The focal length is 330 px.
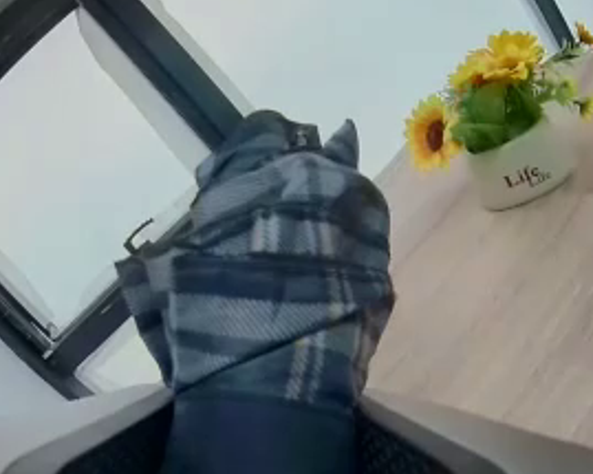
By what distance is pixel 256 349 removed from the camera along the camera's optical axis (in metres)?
0.083

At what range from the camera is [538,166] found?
32.9cm

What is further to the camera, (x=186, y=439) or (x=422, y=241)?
(x=422, y=241)

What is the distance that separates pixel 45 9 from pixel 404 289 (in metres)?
1.139

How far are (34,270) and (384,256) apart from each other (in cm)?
111.9

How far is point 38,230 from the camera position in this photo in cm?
83.3

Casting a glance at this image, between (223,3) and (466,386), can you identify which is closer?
(466,386)

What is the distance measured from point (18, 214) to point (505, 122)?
46.07 inches

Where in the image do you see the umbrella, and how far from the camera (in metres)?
(272, 256), 0.087 metres

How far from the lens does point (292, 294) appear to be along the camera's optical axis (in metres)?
0.086

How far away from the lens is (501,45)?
0.324m

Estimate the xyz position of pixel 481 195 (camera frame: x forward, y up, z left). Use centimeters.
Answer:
(39.6, 5.1, -23.5)

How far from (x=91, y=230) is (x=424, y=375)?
0.959 metres

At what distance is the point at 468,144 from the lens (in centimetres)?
36.5

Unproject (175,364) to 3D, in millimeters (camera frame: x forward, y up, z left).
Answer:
(88, -37, 34)

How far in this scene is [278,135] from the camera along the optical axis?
10.3cm

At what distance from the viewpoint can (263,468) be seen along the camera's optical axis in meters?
0.074

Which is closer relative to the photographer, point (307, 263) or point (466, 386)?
point (307, 263)
